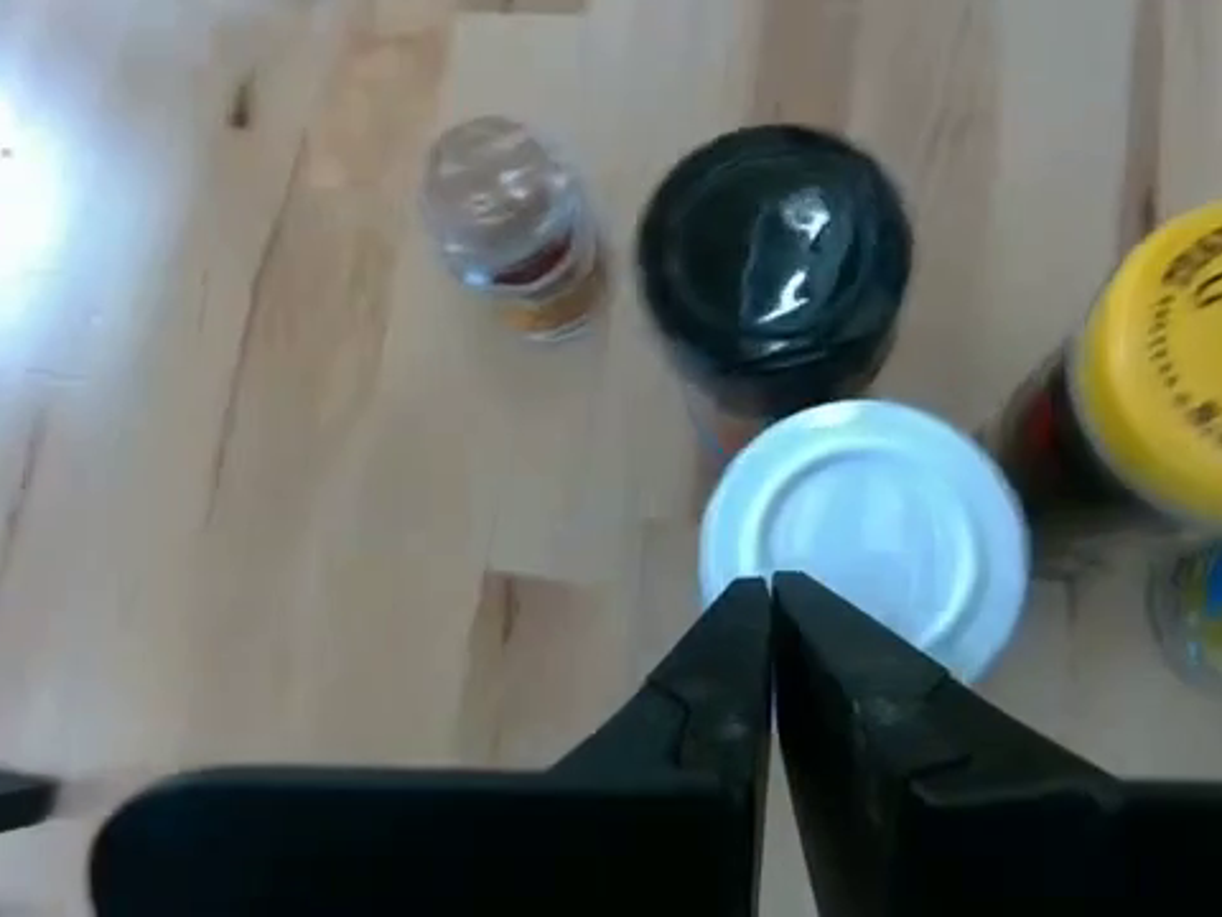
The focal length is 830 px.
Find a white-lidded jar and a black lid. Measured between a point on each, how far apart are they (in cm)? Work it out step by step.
White-lidded jar: at (866, 500), depth ≈ 11.8 cm
Black lid: at (775, 225), depth ≈ 13.1 cm
Gap in the image plane ≈ 4.5 cm
Depth gap = 13.1 - 11.8 = 1.3 cm
Straight-line distance = √(gap in the image plane² + depth gap²) = √(4.5² + 1.3²) = 4.7 cm
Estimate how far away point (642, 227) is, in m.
0.136
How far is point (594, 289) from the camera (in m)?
0.232
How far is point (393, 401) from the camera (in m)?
0.248
